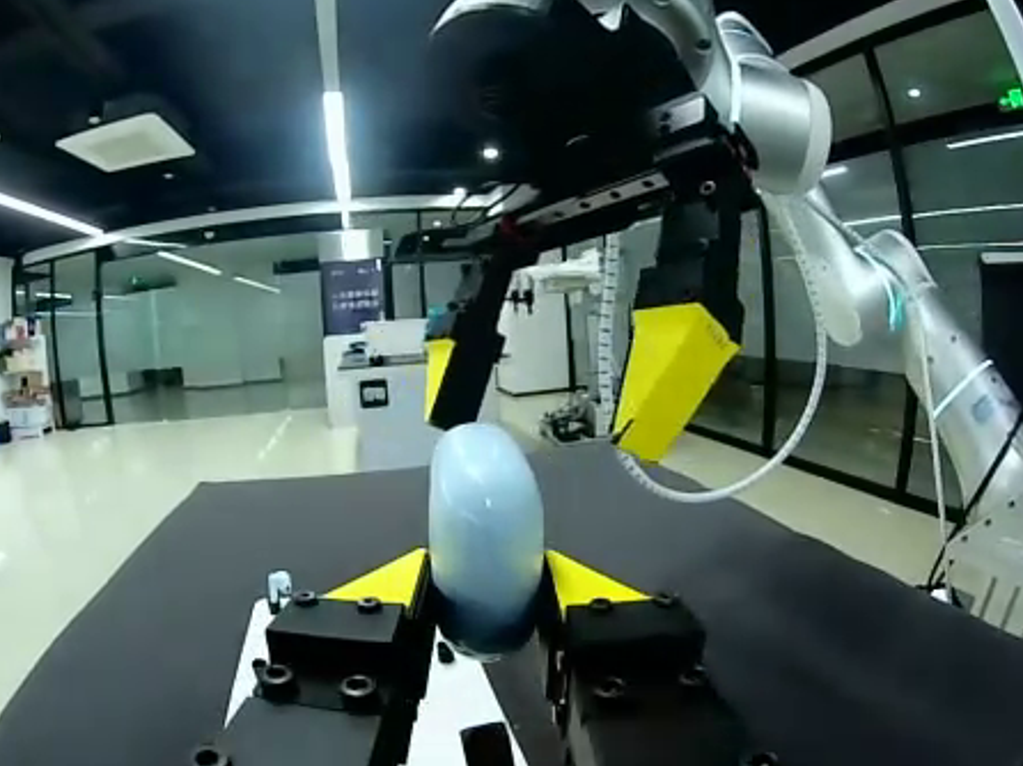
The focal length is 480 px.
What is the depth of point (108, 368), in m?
4.285
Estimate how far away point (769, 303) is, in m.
2.579
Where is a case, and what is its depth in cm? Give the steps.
Position in the image: (489, 535)
Opposite edges: (430, 538), (542, 538)
Apparent span = 542 - 430 = 112 px
True span ≈ 2.4 cm
Distance from the camera = focal length · true span / apparent span = 480 · 2.4 / 112 = 10.3 cm
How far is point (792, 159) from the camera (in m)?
0.251
